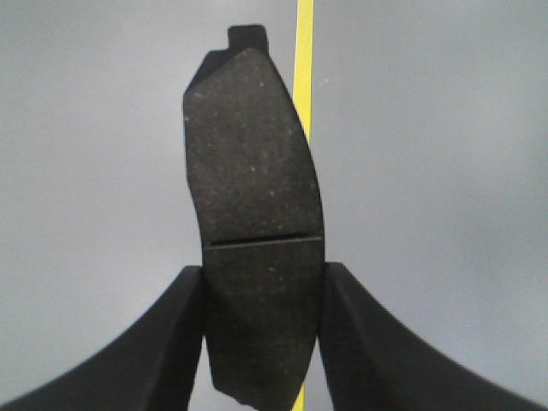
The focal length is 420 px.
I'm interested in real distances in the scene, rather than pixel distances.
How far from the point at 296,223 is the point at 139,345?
0.05 m

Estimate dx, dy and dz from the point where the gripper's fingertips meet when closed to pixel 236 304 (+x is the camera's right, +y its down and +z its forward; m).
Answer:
(-0.007, 0.002, -0.004)

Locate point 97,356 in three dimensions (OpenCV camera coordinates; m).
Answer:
(-0.028, 0.029, 0.072)

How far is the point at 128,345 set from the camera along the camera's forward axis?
0.08 m

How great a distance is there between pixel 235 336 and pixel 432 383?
0.212 ft

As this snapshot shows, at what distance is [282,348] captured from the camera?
0.12m

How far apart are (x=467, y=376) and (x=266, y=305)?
59mm

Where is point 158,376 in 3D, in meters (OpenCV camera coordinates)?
(-0.017, 0.030, 0.068)

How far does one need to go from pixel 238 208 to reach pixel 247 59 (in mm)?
38

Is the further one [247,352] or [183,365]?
[247,352]

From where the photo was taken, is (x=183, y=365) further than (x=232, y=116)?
No

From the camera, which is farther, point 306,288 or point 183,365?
point 306,288

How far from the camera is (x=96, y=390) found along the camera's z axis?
62 millimetres

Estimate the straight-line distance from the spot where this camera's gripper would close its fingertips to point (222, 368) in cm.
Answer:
2.5

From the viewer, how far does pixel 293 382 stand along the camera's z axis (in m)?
0.12

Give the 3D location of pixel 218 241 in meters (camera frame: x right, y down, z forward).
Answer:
(-0.012, 0.015, 0.114)

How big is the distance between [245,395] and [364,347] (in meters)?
0.06

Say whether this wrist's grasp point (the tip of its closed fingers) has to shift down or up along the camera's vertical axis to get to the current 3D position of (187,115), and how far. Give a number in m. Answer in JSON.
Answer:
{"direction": "up", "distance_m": 0.049}

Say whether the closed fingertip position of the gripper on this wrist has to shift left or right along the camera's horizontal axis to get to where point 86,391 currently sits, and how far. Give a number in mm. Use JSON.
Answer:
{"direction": "left", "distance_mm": 26}

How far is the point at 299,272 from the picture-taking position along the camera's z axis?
11.5 cm

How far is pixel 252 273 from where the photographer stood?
115 mm

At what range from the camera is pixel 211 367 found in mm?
122

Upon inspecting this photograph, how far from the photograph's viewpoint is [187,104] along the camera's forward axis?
10.9cm

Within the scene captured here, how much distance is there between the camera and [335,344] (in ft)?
0.34

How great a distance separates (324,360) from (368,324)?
0.123 feet
